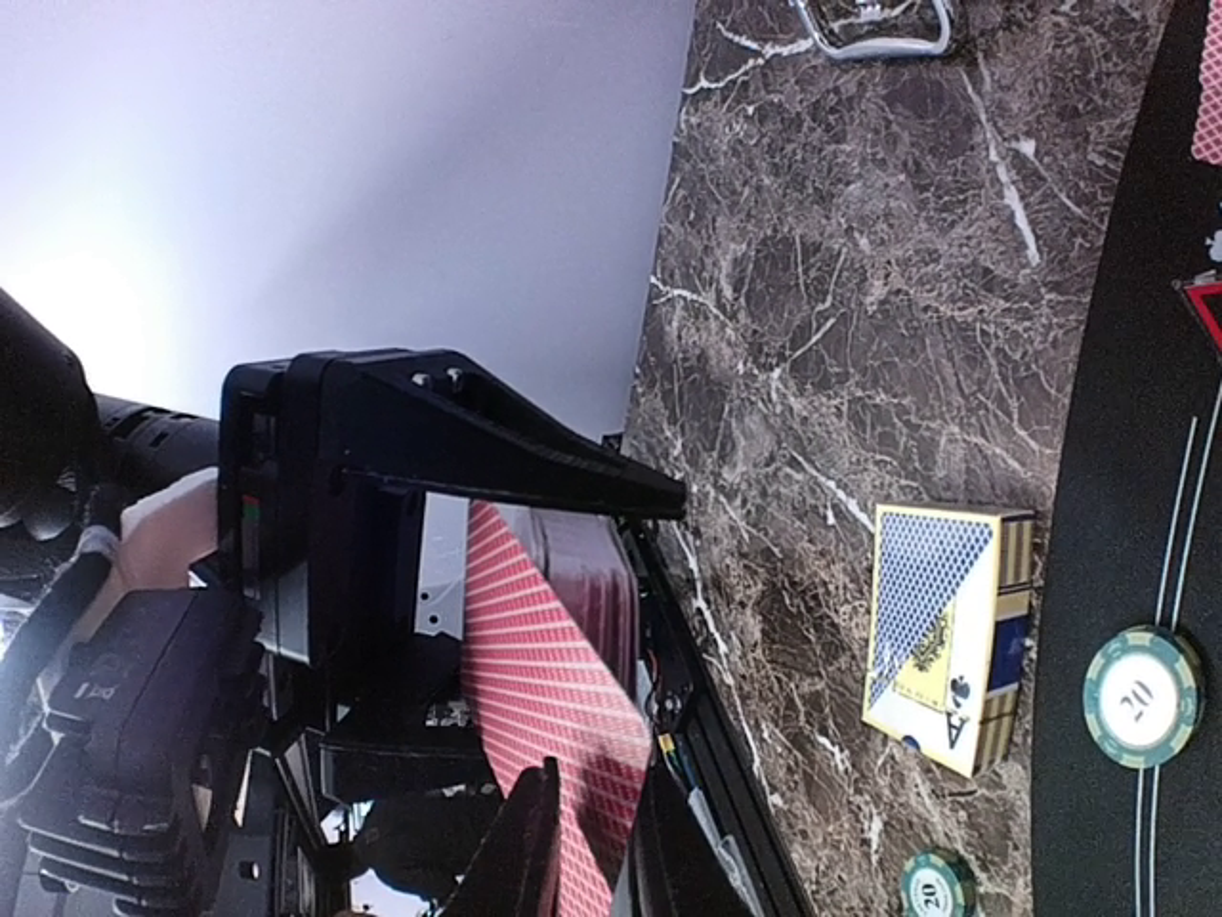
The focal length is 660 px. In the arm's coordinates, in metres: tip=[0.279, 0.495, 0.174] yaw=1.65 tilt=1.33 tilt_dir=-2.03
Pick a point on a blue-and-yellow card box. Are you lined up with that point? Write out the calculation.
Blue-and-yellow card box: pixel (951, 568)
Where the gripper would land if lowered straight down: (595, 791)
Error right in the picture ≈ -0.065 m (measured in the arm's xy plane; from this camera angle, the point appears right of the landing spot)
Error up in the picture ≈ 0.023 m
Picture right, in the arm's axes = (cos(yaw), sin(yaw)) = (cos(1.65), sin(1.65)) = (-0.079, 0.997)
Picture up, in the arm's axes = (-sin(yaw), cos(yaw)) = (-0.997, -0.079)
Move = error right × picture right + error up × picture up = -0.065 × (-0.079, 0.997) + 0.023 × (-0.997, -0.079) = (-0.018, -0.067) m
New position = tip + move = (0.279, 0.495) + (-0.018, -0.067) = (0.261, 0.428) m
Distance to move = √((-0.018)² + (-0.067)²) = 0.069 m
Lined up (within 0.02 m)? 0.069 ≥ 0.02, so no
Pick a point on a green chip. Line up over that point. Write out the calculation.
Green chip: pixel (940, 883)
Where the gripper would land if lowered straight down: (595, 791)
Error right in the picture ≈ -0.071 m (measured in the arm's xy plane; from this camera angle, the point appears right of the landing spot)
Error up in the picture ≈ -0.106 m
Picture right, in the arm's axes = (cos(yaw), sin(yaw)) = (cos(1.65), sin(1.65)) = (-0.079, 0.997)
Picture up, in the arm's axes = (-sin(yaw), cos(yaw)) = (-0.997, -0.079)
Move = error right × picture right + error up × picture up = -0.071 × (-0.079, 0.997) + (-0.106) × (-0.997, -0.079) = (0.111, -0.062) m
New position = tip + move = (0.279, 0.495) + (0.111, -0.062) = (0.390, 0.433) m
Distance to move = √(0.111² + (-0.062)²) = 0.127 m
Lined up already (within 0.02 m)? 0.127 ≥ 0.02, so no
